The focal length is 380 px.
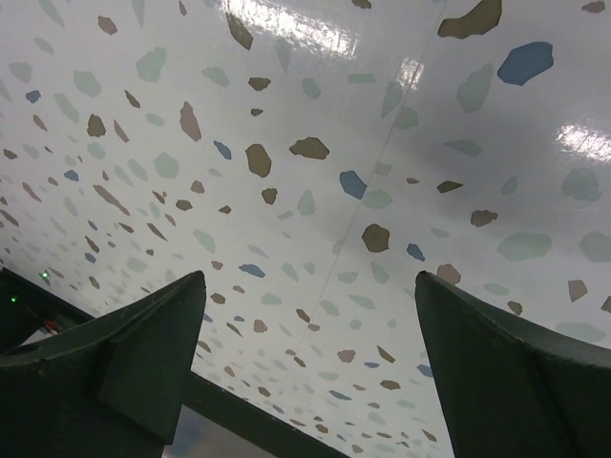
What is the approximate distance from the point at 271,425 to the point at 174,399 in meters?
0.35

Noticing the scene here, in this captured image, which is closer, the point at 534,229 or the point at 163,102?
the point at 534,229

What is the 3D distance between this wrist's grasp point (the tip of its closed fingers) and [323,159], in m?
0.06

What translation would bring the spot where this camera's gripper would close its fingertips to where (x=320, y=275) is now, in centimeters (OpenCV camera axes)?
(0.6, 0.6, 7.8)

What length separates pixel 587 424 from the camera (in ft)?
0.19

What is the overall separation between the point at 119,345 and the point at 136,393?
1.6 cm

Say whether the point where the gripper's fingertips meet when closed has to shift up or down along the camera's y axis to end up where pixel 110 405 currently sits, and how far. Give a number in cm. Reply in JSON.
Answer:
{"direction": "down", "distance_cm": 1.8}

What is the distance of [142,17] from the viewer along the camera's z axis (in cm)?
16.3

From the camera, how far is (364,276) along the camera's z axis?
0.696 ft

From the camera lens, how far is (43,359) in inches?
2.47

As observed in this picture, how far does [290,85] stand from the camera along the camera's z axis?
0.511ft

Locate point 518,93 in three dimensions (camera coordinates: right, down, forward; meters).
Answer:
(0.069, -0.048, 0.125)

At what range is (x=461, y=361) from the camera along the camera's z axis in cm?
10.3

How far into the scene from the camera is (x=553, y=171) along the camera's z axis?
136mm

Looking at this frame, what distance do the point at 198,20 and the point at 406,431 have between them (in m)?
0.33

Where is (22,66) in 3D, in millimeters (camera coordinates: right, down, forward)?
(-167, -97, 213)

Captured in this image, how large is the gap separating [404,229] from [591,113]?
0.277 feet

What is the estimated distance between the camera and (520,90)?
0.12m

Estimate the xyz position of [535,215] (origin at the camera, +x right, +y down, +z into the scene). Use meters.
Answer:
(0.089, -0.008, 0.150)

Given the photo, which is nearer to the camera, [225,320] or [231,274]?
[231,274]

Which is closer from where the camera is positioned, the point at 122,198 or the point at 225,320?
the point at 122,198

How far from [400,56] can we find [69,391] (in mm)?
135

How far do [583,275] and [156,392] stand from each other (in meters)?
0.17

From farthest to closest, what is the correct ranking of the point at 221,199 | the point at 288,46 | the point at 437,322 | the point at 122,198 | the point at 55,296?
the point at 55,296, the point at 122,198, the point at 221,199, the point at 288,46, the point at 437,322

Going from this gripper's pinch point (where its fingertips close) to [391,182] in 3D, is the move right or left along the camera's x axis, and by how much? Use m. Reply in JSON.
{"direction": "right", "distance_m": 0.036}

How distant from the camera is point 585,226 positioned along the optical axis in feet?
0.47

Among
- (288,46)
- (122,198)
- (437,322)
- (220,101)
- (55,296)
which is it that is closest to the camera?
(437,322)
